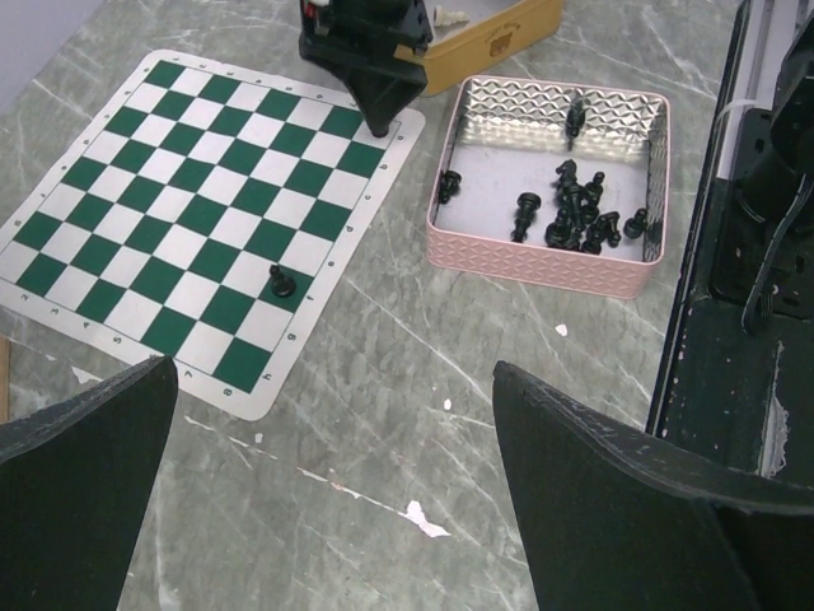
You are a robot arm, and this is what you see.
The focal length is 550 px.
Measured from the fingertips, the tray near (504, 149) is 16.3 inches away.
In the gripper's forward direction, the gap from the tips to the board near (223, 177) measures 13.8 inches.
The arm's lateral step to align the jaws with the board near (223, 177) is 4.9 inches left.
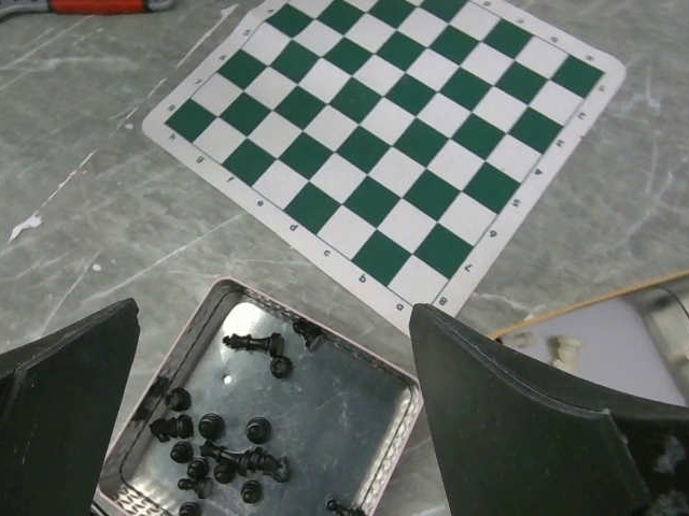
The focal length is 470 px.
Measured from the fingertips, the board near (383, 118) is 13.2 inches away.
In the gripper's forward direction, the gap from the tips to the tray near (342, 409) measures 2.3 inches.
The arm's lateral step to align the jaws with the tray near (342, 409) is 1.8 inches right.
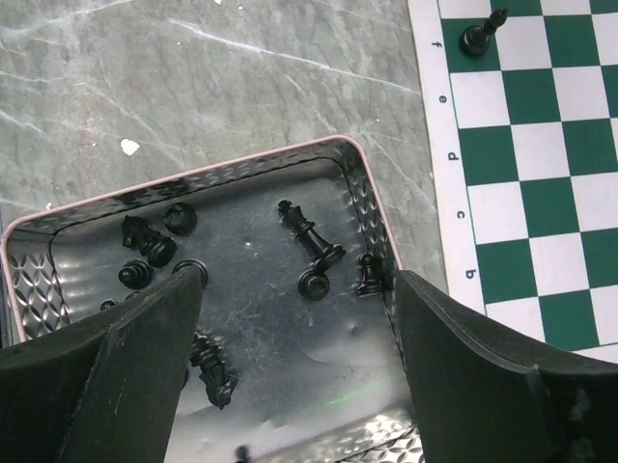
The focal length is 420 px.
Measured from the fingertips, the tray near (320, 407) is 4.8 inches away.
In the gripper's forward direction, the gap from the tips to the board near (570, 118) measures 6.1 inches.
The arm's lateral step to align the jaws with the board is 7.0 inches right.
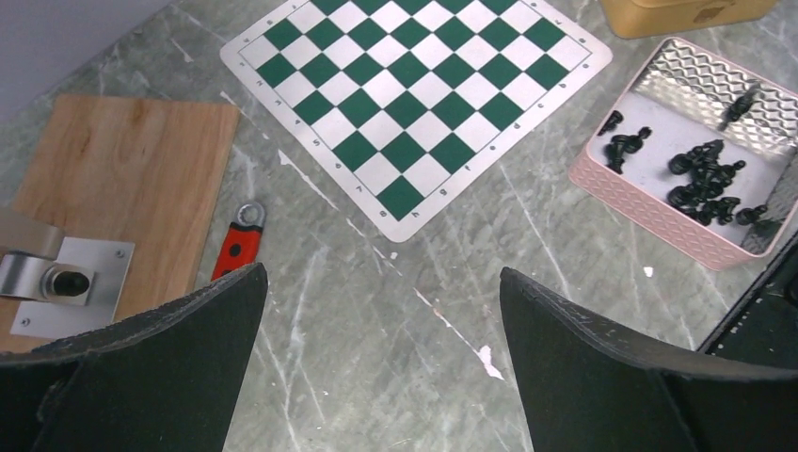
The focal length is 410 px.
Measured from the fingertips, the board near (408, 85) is 14.3 inches away.
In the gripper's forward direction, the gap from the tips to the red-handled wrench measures 6.5 inches.
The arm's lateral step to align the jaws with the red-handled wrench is 6.0 inches left.
